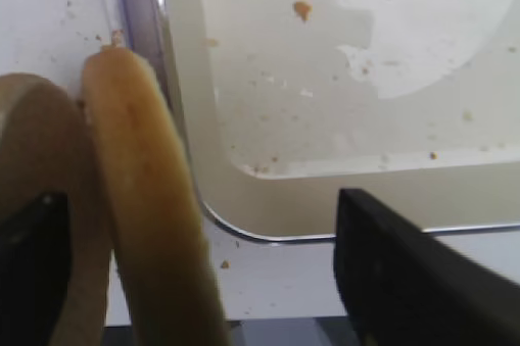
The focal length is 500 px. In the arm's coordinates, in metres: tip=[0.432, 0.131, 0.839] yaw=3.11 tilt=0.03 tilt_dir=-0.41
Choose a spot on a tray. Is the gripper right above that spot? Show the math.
Tray: at (209, 145)
Spot straight below the gripper: (203, 226)
Gap right in the picture ~ 0.001 m
Gap up in the picture ~ -0.006 m (as if seen from straight overhead; perspective puts the point's pixel above the landing spot)
Picture right, in the arm's axes = (cos(yaw), sin(yaw)) = (cos(3.11), sin(3.11)) = (-1.000, 0.032)
Picture up, in the arm's axes = (-sin(yaw), cos(yaw)) = (-0.032, -1.000)
Move = gap right * picture right + gap up * picture up = 0.001 * (-1.000, 0.032) + (-0.006) * (-0.032, -1.000) = (-0.001, 0.006) m
New position = tip + move = (0.432, 0.131) + (-0.001, 0.006) = (0.431, 0.137) m
Distance to move = sqrt((-0.001)**2 + 0.006**2) = 0.006 m
Lined up (within 0.02 m)? 0.006 < 0.02, so yes
